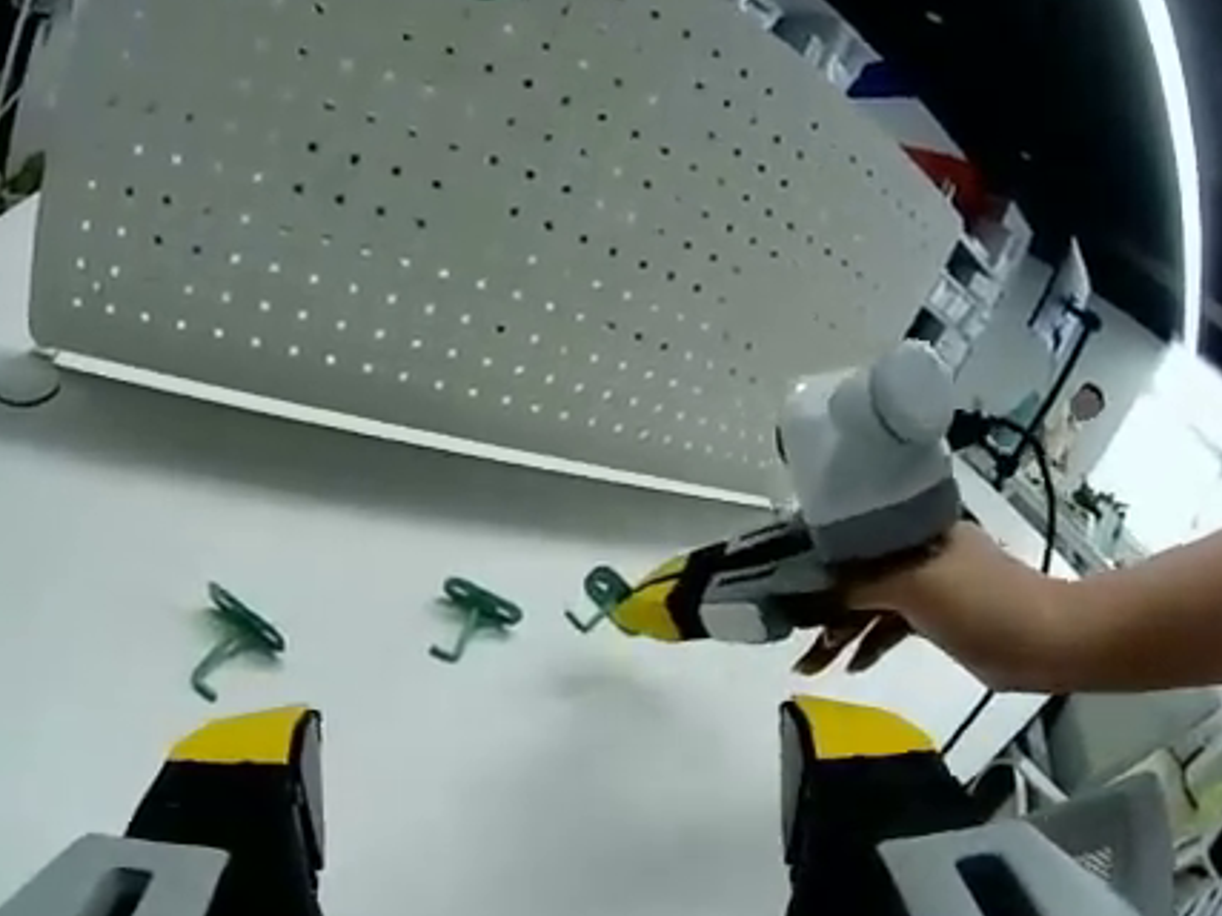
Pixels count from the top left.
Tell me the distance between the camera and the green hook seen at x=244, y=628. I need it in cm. 23.5 centimetres
